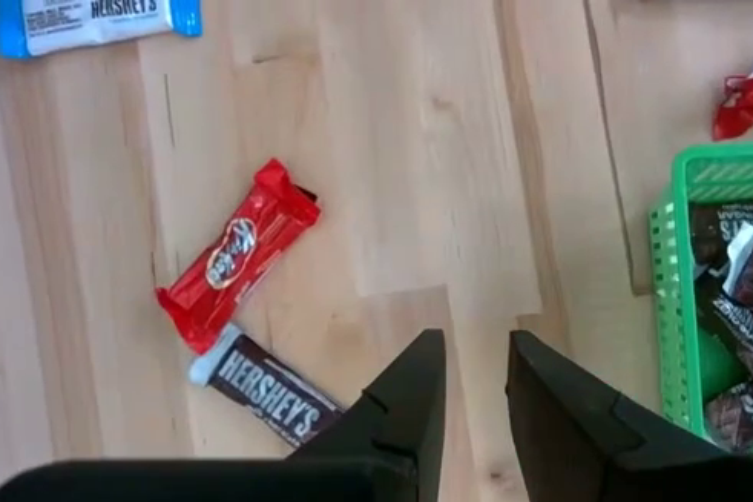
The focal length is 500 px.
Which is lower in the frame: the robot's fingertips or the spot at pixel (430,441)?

the spot at pixel (430,441)

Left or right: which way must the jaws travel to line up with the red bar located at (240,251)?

left

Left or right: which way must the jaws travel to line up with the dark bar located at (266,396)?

left

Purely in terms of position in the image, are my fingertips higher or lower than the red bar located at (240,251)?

lower

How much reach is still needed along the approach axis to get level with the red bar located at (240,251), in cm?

approximately 12 centimetres

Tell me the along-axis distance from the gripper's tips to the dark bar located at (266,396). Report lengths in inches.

approximately 4 inches

